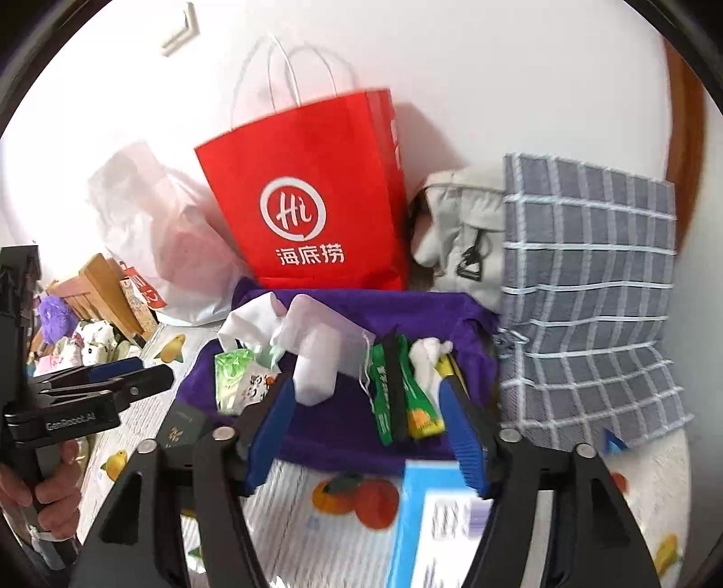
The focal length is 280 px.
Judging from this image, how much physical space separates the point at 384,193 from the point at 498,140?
7.72 inches

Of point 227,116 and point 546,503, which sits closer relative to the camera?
point 546,503

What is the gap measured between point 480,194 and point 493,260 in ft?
0.249

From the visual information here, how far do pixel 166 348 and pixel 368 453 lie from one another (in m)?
0.410

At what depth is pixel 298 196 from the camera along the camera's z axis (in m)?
0.289

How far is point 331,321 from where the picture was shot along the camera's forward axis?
31.7cm

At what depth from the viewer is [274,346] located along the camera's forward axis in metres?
0.334

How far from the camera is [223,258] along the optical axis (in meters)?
0.390

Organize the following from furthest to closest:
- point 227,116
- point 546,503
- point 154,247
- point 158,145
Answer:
point 158,145 > point 227,116 > point 154,247 > point 546,503

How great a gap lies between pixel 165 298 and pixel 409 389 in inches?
14.64

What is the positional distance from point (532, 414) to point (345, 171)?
11.78 inches

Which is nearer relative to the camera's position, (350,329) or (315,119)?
(315,119)

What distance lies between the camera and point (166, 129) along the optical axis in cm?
33.6

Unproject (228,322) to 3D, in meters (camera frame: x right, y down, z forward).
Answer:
(-0.170, 0.018, 0.312)

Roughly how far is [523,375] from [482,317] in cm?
8.2

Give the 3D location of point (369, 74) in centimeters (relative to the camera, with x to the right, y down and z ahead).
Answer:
(0.3, -30.3, 26.8)

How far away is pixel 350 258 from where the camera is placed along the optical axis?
1.106ft

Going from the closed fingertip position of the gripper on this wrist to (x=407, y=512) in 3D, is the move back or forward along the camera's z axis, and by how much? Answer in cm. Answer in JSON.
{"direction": "forward", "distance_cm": 2.8}

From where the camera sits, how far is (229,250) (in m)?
0.404

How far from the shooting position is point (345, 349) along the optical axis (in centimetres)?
29.7

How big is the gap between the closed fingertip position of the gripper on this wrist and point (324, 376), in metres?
0.152

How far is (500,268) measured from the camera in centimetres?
28.7

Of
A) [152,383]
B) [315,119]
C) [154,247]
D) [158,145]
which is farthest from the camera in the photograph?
[158,145]

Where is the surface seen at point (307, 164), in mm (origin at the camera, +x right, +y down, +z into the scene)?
(-63, -150, 260)

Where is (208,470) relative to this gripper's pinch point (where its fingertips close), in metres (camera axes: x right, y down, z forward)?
(-0.044, 0.008, -0.072)

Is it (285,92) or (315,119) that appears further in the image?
(285,92)

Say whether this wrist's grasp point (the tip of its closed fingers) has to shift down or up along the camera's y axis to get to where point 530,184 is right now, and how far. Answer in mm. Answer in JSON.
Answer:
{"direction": "up", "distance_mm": 144}
